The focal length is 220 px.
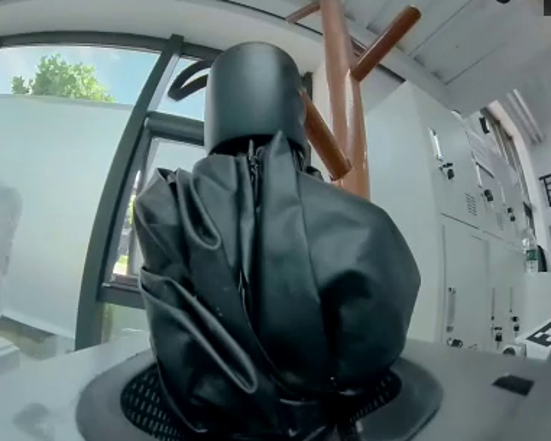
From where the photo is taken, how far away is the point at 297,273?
0.220ft

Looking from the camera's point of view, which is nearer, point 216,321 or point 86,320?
point 216,321

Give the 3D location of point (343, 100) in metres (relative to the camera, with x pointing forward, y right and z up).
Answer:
(0.174, 0.061, 0.104)

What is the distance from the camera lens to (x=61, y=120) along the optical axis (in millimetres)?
807

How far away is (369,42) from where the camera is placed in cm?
117.6

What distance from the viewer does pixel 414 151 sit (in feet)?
1.815

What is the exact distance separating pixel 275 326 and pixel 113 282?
994 mm

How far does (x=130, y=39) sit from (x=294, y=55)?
3.615ft

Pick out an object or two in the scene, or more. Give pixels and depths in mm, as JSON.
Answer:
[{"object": "stand", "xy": [331, 51], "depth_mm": 195}, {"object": "umbrella", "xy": [275, 282], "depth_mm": 67}]

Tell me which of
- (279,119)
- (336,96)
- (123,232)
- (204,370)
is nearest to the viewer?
(204,370)

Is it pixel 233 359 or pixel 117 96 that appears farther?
pixel 117 96

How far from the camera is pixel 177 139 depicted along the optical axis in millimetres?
1026

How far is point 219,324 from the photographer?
0.212 ft

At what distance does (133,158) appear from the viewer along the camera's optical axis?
882mm

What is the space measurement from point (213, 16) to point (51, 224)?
1.430m

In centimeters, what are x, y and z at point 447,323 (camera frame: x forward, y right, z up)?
(42.3, 40.9, -24.0)

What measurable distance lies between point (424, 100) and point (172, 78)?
4.391 ft

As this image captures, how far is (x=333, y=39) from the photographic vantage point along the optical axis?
19.8cm
